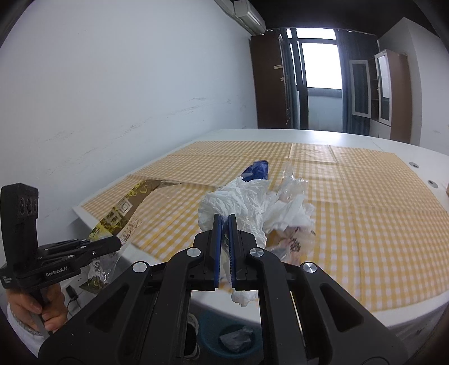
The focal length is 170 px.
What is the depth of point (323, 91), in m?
2.787
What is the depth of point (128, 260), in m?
0.264
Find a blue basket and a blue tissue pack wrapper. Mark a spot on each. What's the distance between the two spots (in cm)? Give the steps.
Blue basket: at (214, 324), depth ≈ 57.4 cm
Blue tissue pack wrapper: at (256, 171), depth ≈ 40.5 cm
Difference in the image plane ≈ 69.3 cm
Depth difference = 57.4 - 40.5 = 16.9 cm
Distance = √(difference in the image plane² + depth difference²) = √(69.3² + 16.9²) = 71.3 cm
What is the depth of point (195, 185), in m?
0.504
